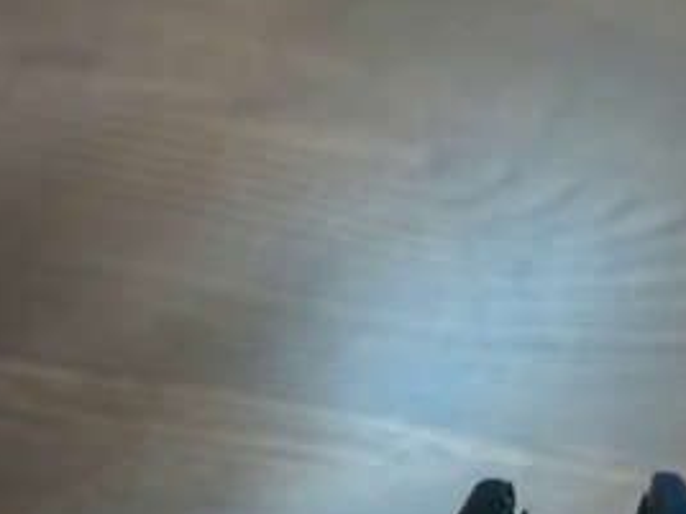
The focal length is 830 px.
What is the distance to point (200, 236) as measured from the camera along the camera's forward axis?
0.37 meters

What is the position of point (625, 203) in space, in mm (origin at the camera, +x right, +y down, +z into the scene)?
(135, -26, 384)

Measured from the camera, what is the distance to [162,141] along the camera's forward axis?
0.37 metres

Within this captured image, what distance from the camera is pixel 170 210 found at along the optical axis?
369 millimetres

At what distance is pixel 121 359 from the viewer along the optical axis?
36.2cm

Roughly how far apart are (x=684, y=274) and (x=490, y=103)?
12.6 centimetres

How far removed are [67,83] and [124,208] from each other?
0.185 feet

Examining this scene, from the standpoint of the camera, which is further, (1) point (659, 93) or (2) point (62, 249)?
(1) point (659, 93)

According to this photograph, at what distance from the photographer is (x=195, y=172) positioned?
371mm

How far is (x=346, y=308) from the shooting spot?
1.215 ft

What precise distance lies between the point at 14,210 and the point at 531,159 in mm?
217

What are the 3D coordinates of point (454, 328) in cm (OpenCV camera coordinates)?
(5.0, 3.2, 37.2)

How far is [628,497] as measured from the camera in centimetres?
37.1

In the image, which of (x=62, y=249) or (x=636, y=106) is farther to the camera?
(x=636, y=106)

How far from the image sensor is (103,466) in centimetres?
35.8

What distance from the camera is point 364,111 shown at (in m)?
0.38

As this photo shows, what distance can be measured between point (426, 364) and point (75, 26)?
0.20m

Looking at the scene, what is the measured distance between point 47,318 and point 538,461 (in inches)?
8.36

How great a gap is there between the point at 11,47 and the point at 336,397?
19.5cm

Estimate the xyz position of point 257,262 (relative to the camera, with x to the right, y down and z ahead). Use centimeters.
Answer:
(-3.4, 0.2, 37.0)

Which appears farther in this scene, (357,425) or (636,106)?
(636,106)
